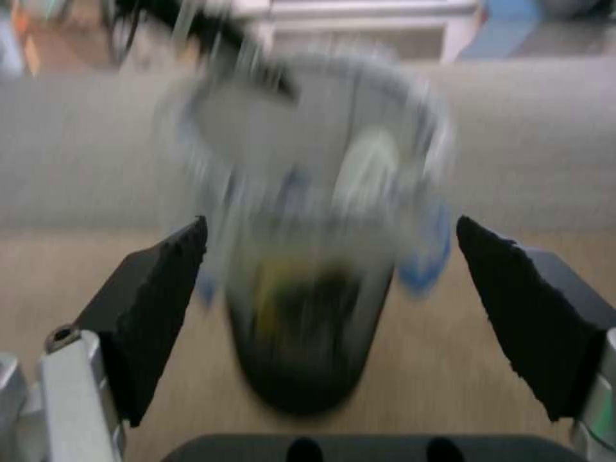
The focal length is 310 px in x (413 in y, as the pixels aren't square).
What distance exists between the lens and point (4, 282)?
2.503ft

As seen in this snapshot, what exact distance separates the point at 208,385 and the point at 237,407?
6.8 centimetres

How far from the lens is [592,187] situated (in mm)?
888

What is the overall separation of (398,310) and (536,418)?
241 millimetres

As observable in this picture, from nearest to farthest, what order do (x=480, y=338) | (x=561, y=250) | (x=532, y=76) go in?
(x=480, y=338), (x=561, y=250), (x=532, y=76)

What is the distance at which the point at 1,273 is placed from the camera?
0.793 m

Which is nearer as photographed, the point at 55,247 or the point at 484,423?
the point at 484,423

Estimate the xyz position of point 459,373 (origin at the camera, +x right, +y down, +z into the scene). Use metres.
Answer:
(0.249, 0.170, 0.497)

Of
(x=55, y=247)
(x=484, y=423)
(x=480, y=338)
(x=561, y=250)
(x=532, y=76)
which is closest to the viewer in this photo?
(x=484, y=423)

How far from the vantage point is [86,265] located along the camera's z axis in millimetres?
793

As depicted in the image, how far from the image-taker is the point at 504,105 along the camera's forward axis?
4.932 feet

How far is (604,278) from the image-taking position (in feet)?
2.046

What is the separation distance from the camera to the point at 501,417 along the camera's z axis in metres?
0.441

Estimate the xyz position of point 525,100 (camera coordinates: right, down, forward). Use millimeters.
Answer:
(1120, -514, 1545)

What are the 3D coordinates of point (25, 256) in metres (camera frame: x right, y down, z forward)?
(-0.774, 0.047, 0.841)

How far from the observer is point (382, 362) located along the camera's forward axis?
52.3 cm

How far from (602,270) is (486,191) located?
12.92 inches

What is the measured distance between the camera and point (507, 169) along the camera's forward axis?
1.014 metres

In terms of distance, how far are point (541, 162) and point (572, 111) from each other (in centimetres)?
58.9

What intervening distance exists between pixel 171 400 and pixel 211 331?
0.402ft

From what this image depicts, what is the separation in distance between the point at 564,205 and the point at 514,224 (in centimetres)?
19.2

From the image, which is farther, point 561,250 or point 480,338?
point 561,250
